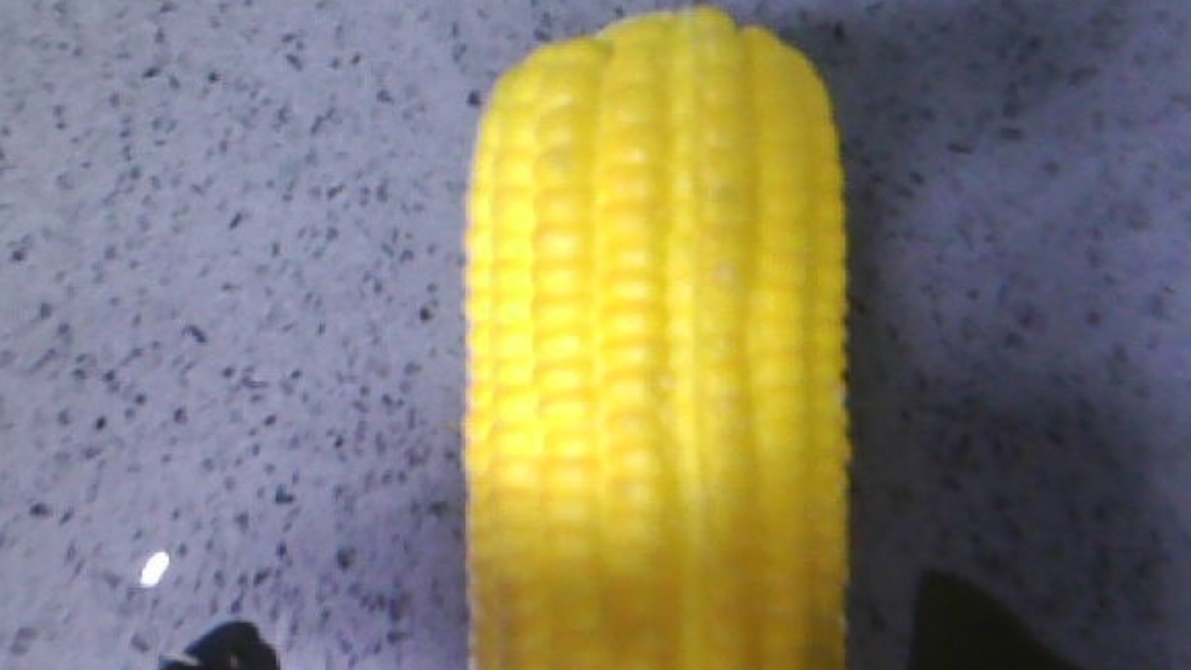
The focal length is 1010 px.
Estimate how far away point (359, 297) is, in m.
0.17
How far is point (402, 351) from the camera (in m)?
0.17
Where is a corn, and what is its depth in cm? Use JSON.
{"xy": [656, 240], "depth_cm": 11.7}
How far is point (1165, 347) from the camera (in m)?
0.16
